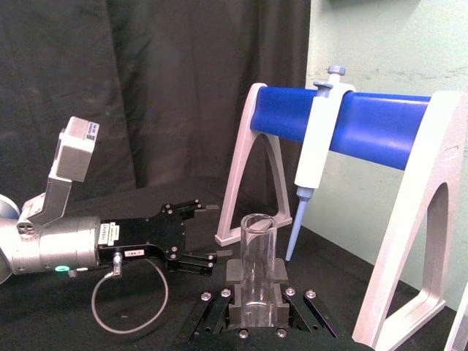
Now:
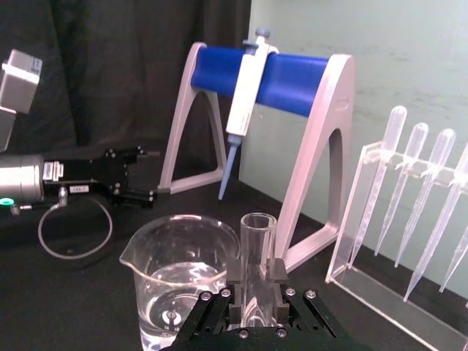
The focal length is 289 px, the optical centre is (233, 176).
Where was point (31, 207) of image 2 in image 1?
[87, 269]
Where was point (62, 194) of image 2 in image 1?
[117, 261]
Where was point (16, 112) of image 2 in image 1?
[71, 181]
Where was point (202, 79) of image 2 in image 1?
[264, 122]
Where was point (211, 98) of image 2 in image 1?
[272, 139]
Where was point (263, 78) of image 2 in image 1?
[338, 122]
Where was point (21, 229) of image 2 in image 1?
[79, 286]
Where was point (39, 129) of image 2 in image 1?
[101, 173]
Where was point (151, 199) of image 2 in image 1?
[210, 264]
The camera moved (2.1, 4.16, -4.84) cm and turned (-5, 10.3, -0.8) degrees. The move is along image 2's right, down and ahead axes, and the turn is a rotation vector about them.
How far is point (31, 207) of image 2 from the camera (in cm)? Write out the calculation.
In image 1: (87, 269)
Lens distortion: small
With the camera's turn undone = (87, 269) rotated by (5, -10.3, 0.8) degrees = (18, 248)
Disparity in y = 248 - 207 = 41 px
Pixels from centre = 248 - 176 = 72 px
Depth = (focal length * move down - pixels from centre * move ahead) / disparity = (289 * 4.16 - 72 * (-4.84)) / 41 = (1202.24 - (-348.48)) / 41 = 1550.72 / 41 = 37.8 cm
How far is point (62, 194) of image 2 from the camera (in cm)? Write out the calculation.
In image 1: (117, 261)
Lens distortion: small
With the camera's turn undone = (117, 261) rotated by (5, -10.3, 0.8) degrees = (54, 239)
Disparity in y = 239 - 194 = 45 px
Pixels from centre = 239 - 176 = 63 px
Depth = (focal length * move down - pixels from centre * move ahead) / disparity = (289 * 4.16 - 63 * (-4.84)) / 45 = (1202.24 - (-304.92)) / 45 = 1507.16 / 45 = 33.5 cm
